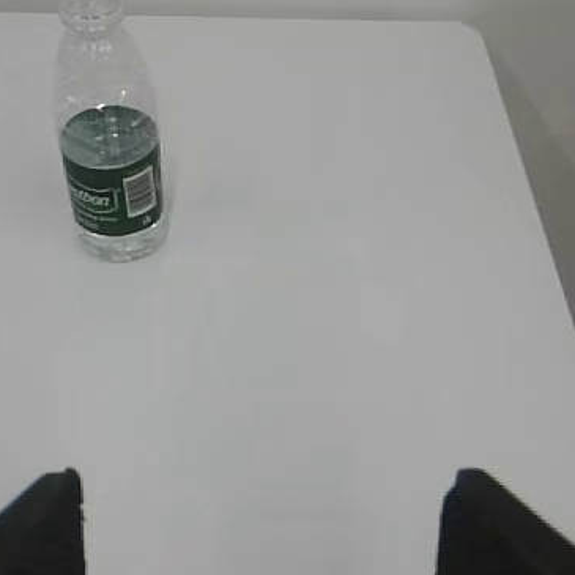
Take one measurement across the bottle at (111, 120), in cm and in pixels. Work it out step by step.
Physical span ≈ 5.7 cm
Edges: (57, 129), (157, 113)
Span in pixels = √((157 − 57)² + (129 − 113)²) = 101 px
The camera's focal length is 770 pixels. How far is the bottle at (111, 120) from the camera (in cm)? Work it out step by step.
Distance from the camera = focal length × physical span / span in pixels = 770 × 5.7 / 101 = 43.5 cm
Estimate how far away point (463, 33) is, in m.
0.707
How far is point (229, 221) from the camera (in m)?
0.537
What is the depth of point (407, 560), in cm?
38.2
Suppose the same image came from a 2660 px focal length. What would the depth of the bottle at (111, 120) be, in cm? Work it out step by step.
Distance from the camera = focal length × physical span / span in pixels = 2660 × 5.7 / 101 = 150.1 cm
